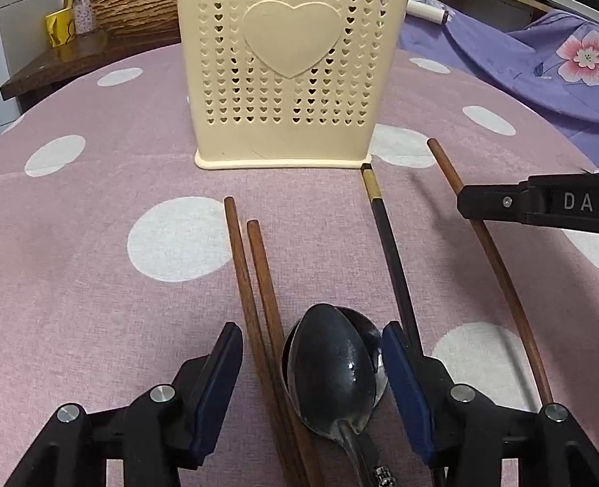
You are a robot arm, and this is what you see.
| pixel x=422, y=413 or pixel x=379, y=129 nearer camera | pixel x=422, y=413 |
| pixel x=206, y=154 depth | 22.9 centimetres |
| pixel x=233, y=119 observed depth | 21.0 centimetres |
